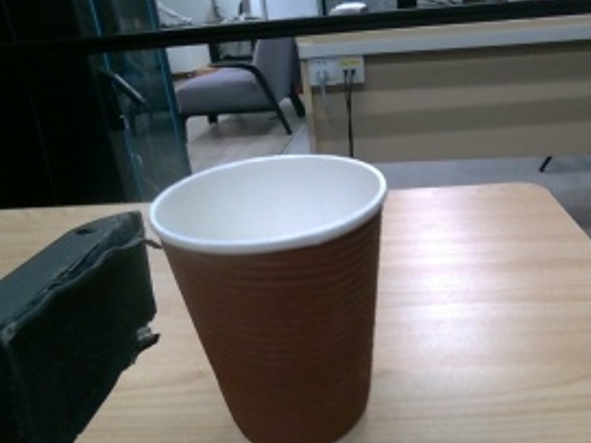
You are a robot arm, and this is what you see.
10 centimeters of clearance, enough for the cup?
yes

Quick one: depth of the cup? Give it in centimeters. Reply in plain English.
15.3 centimeters, roughly.

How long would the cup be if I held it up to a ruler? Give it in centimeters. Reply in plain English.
12.1 centimeters or so.

